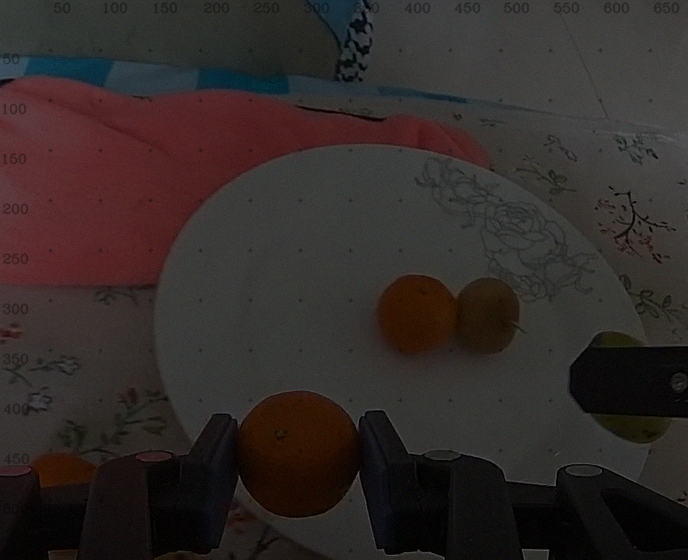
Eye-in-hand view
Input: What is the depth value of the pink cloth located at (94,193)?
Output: Looks like 26 cm.
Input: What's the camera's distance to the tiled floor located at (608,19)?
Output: Somewhere near 139 cm.
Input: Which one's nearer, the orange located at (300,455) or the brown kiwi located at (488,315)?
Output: The orange is nearer the lens.
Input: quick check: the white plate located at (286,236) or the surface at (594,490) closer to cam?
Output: The surface at (594,490) is closer.
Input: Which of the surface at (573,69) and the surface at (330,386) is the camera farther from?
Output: The surface at (573,69) is the farther one.
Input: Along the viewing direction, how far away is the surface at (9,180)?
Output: Maybe 25 cm.
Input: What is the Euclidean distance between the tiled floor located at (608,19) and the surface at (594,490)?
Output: I'd say 158 cm.
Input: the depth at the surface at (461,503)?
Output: Roughly 9 cm from the viewpoint.
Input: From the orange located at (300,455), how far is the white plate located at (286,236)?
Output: Estimated: 15 cm.
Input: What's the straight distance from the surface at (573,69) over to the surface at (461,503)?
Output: It's about 124 cm.
